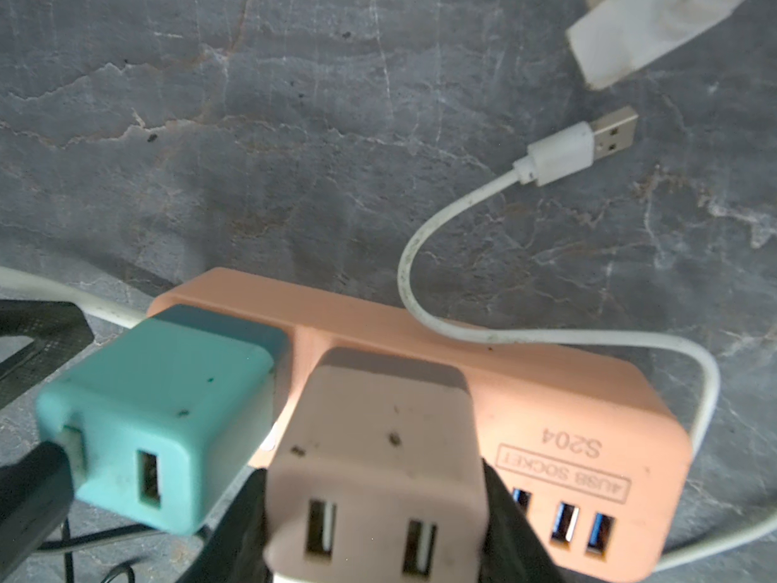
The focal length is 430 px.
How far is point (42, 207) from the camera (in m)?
0.176
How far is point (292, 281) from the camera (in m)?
0.156
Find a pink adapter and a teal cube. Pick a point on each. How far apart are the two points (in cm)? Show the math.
Pink adapter: at (381, 460), depth: about 7.6 cm
Teal cube: at (164, 414), depth: about 8.8 cm
Difference in the image plane: about 4.5 cm
Depth difference = 8.8 - 7.6 = 1.2 cm
Total distance = sqrt(difference in the image plane^2 + depth difference^2) = sqrt(4.5^2 + 1.2^2) = 4.7 cm
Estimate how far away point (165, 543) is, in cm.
19.3
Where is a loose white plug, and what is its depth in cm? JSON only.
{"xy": [624, 19], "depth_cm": 8.9}
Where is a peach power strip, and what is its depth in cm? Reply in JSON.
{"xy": [564, 414], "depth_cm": 10.6}
